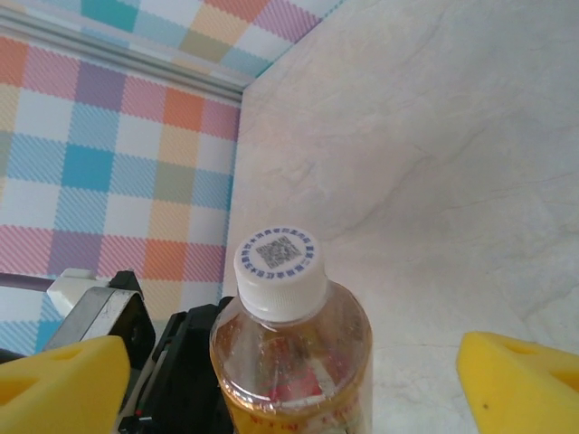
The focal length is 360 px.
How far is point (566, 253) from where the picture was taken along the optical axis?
0.241 metres

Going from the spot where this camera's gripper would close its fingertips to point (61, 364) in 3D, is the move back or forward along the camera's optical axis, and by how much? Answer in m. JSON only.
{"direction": "back", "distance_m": 0.020}

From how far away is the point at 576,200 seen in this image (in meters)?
0.240

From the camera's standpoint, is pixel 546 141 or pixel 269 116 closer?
pixel 546 141

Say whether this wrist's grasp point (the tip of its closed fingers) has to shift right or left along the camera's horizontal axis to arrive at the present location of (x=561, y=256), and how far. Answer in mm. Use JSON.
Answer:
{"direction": "right", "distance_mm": 189}

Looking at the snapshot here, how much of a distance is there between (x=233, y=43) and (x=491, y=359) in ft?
2.393

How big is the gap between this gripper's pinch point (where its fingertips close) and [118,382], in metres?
0.044

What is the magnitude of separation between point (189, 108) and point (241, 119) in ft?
0.416

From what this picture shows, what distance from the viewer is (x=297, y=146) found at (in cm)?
57.9

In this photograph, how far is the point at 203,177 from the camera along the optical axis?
840mm

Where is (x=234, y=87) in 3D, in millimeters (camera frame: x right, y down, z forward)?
(-122, -318, 860)

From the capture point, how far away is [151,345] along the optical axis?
18.7 cm

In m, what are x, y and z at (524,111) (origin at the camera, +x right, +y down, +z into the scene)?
(0.188, -0.084, 0.276)

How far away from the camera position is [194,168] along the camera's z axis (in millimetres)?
830

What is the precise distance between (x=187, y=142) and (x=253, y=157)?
0.197 metres

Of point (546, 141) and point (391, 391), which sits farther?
point (391, 391)

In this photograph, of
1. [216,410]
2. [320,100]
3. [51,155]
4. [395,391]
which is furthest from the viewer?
[51,155]

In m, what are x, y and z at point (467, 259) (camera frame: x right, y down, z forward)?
(0.155, 0.036, 0.302)

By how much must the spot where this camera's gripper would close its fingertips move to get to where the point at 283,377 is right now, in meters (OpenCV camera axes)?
(-0.002, 0.022, 0.034)

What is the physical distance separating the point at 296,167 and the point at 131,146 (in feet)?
1.322

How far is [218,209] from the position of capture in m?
0.855

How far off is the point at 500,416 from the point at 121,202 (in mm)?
779

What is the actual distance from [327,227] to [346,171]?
0.257 ft

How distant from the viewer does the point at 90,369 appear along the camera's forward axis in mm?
77

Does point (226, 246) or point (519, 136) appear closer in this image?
point (519, 136)

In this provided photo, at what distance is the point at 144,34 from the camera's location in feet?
2.242

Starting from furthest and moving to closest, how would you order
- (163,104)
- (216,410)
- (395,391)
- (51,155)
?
(163,104) > (51,155) > (395,391) > (216,410)
